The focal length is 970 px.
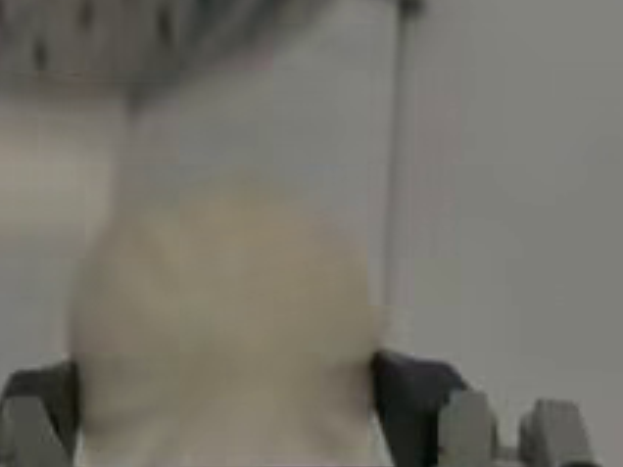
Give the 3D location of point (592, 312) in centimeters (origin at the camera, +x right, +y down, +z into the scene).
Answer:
(13.3, 3.7, 49.3)

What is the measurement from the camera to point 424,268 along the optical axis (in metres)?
0.599

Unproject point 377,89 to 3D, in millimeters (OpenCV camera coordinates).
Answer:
(40, -91, 615)

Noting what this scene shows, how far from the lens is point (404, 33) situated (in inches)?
24.80

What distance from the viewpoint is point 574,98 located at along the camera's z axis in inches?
20.46

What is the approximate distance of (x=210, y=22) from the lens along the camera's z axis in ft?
1.242

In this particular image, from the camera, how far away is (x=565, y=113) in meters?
0.522

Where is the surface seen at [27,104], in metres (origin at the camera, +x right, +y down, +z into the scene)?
(-0.087, -0.040, 0.288)

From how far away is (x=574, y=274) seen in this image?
0.506m

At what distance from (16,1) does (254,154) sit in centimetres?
23.9

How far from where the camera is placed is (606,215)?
0.493 metres

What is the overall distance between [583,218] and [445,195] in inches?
4.18

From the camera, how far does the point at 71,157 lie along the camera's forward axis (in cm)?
30.0

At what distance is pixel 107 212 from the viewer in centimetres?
31.2
